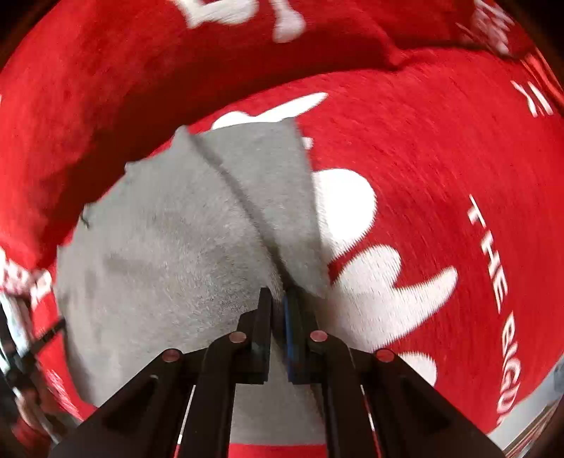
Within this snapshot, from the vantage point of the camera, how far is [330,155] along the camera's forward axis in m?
0.16

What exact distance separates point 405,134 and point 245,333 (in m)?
0.19

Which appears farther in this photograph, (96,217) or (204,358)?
(96,217)

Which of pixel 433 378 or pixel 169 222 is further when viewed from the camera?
pixel 169 222

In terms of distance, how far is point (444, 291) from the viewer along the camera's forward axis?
11.7 centimetres

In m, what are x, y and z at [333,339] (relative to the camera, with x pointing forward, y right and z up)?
(0.077, 0.022, -0.040)

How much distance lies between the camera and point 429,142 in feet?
0.47

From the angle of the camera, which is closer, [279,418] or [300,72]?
[279,418]

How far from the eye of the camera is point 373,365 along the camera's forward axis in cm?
6.6

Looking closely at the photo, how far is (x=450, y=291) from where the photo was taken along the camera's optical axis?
0.12 meters

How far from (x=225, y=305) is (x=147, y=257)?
0.285 ft

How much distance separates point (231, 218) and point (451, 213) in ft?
0.55

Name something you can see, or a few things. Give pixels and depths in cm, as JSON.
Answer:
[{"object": "cloth", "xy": [169, 246], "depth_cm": 15.3}]

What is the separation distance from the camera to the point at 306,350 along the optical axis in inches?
2.99

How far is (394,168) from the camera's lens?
0.14 meters

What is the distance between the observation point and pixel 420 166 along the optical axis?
14.1 cm

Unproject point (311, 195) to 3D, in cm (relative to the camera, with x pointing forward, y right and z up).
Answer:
(14.3, 2.1, 2.9)

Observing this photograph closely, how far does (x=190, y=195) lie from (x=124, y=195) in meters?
0.11
